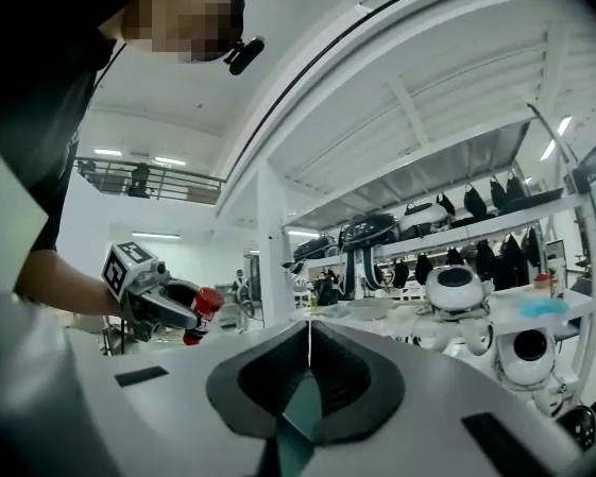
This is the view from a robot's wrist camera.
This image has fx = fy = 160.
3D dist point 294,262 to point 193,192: 11 ft
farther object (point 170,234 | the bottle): point 170,234
